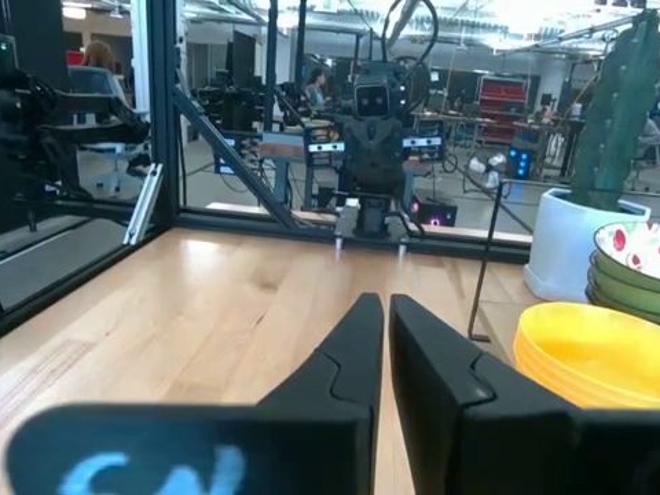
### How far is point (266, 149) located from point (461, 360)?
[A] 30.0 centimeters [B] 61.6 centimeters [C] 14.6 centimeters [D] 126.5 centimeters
[D] 126.5 centimeters

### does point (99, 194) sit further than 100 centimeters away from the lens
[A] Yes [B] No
[B] No

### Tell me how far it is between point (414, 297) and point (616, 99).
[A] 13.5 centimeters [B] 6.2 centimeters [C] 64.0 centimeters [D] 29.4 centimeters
[D] 29.4 centimeters

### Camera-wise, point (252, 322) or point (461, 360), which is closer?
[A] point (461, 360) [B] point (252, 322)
[A] point (461, 360)

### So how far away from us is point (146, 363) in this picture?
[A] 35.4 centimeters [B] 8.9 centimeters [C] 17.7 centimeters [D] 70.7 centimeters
[A] 35.4 centimeters

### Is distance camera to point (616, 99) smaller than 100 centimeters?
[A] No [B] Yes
[B] Yes

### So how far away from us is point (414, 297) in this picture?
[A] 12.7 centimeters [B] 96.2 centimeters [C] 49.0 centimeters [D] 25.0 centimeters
[C] 49.0 centimeters

